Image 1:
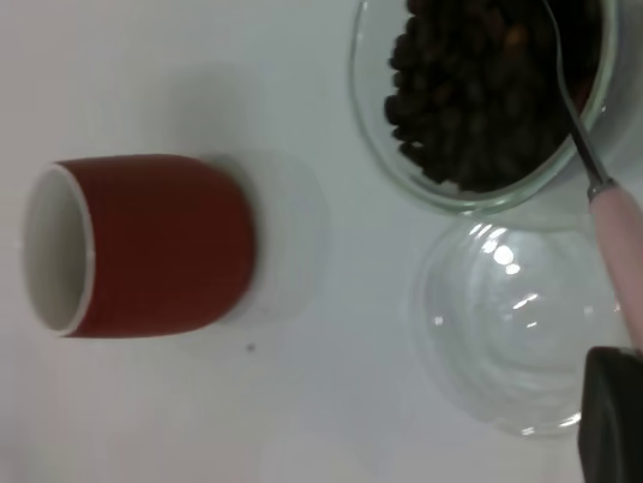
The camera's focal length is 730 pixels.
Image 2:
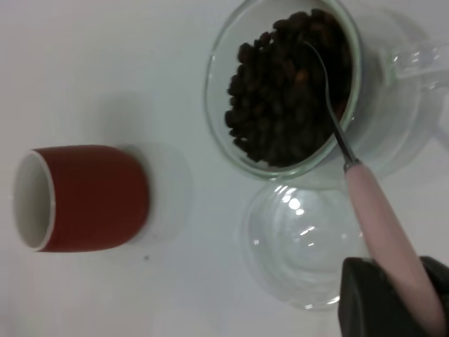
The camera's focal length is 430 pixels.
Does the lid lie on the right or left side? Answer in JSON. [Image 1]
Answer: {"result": "right"}
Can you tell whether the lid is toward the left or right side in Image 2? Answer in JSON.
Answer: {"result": "right"}
